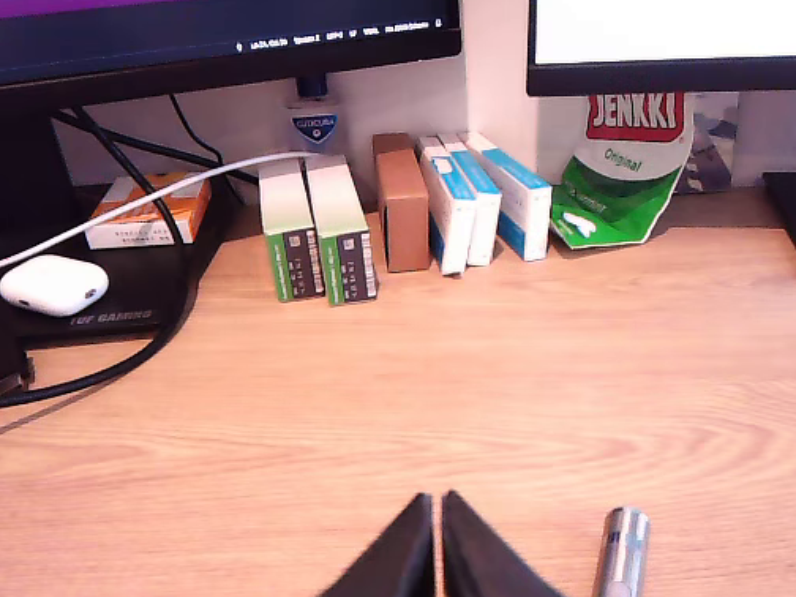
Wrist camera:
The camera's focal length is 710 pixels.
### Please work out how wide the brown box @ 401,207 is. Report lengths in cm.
3.4

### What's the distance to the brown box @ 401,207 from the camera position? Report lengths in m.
0.465

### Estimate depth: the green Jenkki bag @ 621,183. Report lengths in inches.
20.9

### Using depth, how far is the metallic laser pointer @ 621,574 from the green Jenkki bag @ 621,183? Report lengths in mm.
350

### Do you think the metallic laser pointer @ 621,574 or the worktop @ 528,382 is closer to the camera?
metallic laser pointer

